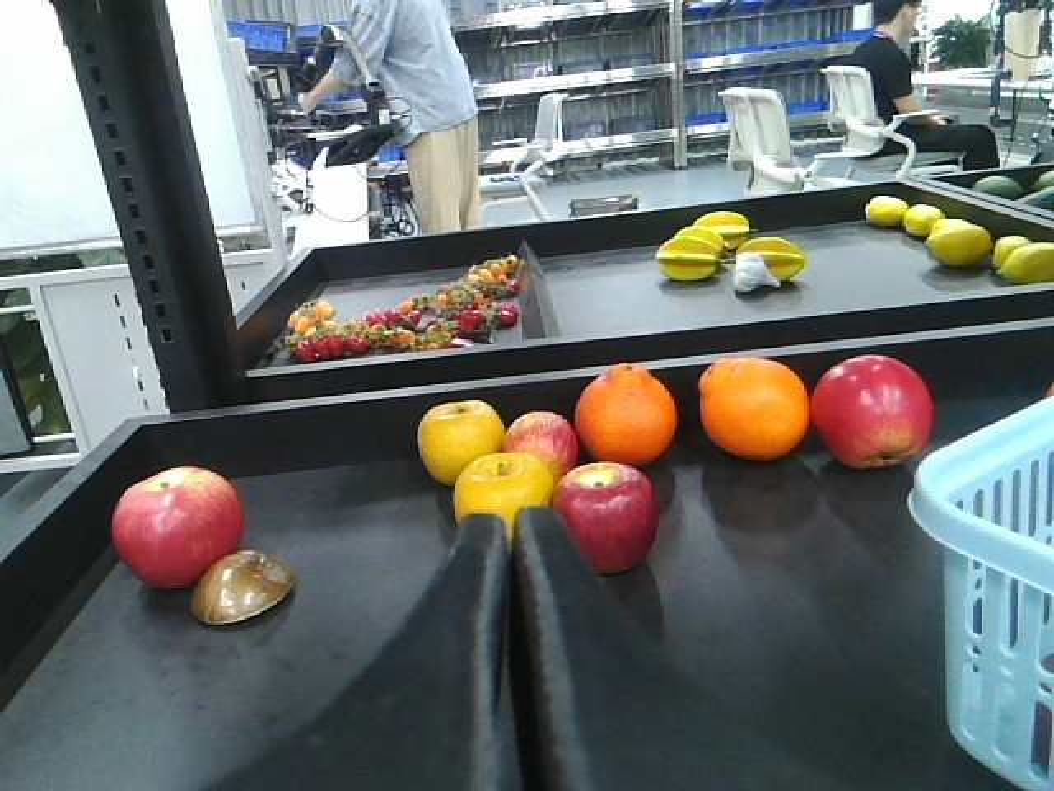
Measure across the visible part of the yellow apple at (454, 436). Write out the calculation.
Real size ≈ 8.1 cm
Endpoints: (423, 460), (492, 408)
Size in pixels = √((492 - 423)² + (460 - 408)²) = 86 px
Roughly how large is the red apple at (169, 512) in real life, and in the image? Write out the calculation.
Real size ≈ 8.5 cm
Endpoints: (143, 480), (210, 563)
Size in pixels = √((210 - 143)² + (563 - 480)²) = 107 px
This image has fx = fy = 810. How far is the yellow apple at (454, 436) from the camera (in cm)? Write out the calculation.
Depth = focal length · real size / size in pixels = 810 · 8.1 / 86 = 76.3 cm
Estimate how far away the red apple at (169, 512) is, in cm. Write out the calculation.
Depth = focal length · real size / size in pixels = 810 · 8.5 / 107 = 64.3 cm
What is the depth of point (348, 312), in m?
1.375
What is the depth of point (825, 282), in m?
1.243
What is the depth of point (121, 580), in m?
0.673
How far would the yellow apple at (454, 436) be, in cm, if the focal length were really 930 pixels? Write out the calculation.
Depth = focal length · real size / size in pixels = 930 · 8.1 / 86 = 87.6 cm
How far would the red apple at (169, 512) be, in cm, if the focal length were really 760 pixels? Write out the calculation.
Depth = focal length · real size / size in pixels = 760 · 8.5 / 107 = 60.4 cm
